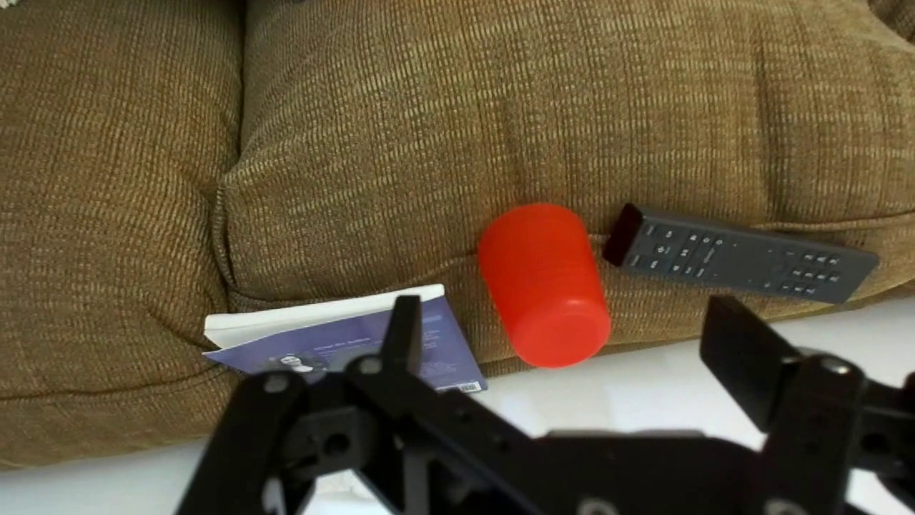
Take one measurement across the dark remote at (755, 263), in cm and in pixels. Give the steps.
True size ≈ 18.0 cm
Edges: (610, 234), (860, 284)
Apparent size = √((860 - 610)² + (284 - 234)²) = 255 px
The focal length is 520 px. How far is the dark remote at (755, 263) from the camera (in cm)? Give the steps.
Distance = focal length · true size / apparent size = 520 · 18.0 / 255 = 36.7 cm
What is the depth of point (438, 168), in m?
0.34
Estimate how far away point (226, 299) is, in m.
0.38
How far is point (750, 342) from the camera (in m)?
0.13
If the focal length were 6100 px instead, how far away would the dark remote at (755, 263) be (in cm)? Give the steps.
Distance = focal length · true size / apparent size = 6100 · 18.0 / 255 = 430.6 cm
